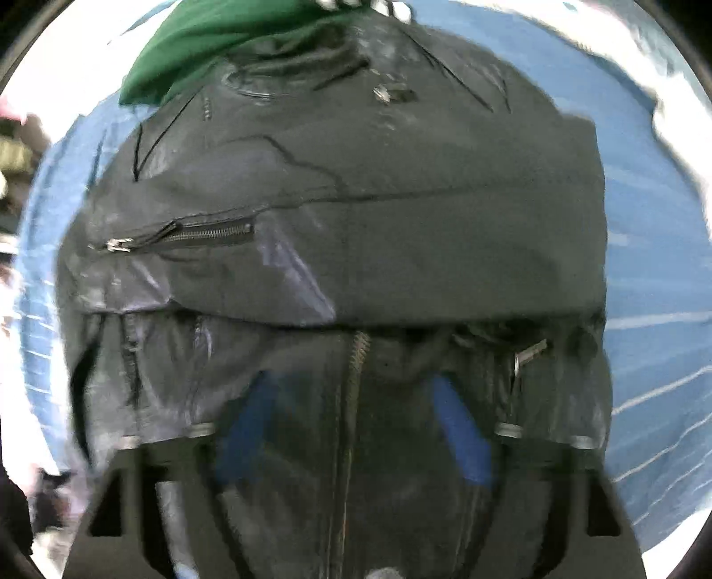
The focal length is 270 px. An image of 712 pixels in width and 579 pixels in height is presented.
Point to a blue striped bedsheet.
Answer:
(658, 276)

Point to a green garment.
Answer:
(213, 40)

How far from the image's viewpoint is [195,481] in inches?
1.98

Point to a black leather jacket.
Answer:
[356, 232]
